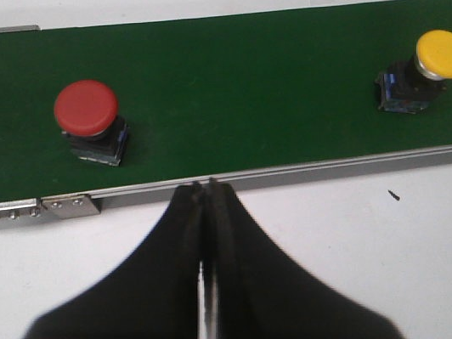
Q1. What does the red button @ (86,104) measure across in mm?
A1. 40 mm wide.

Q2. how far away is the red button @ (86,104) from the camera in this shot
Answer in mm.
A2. 274 mm, roughly.

